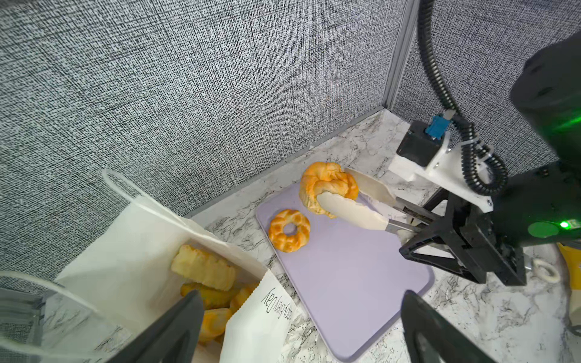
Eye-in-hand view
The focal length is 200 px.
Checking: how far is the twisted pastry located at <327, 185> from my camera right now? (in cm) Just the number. 26.7
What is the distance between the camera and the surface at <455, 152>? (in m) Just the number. 0.182
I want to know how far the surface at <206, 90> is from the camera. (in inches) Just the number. 17.3
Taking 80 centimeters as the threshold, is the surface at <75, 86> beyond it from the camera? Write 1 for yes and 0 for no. 0
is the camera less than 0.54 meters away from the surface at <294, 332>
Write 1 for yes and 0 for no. 1
